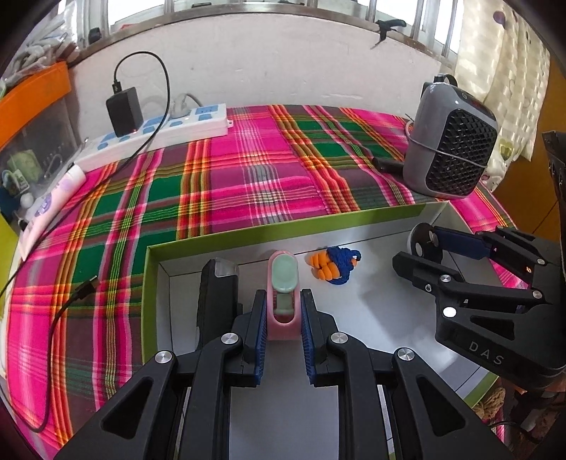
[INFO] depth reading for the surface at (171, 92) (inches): 12.4
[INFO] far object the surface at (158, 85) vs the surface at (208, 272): surface at (158, 85)
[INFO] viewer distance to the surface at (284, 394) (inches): 3.9
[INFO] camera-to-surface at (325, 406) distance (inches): 3.7
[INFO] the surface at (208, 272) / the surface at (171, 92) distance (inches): 16.3
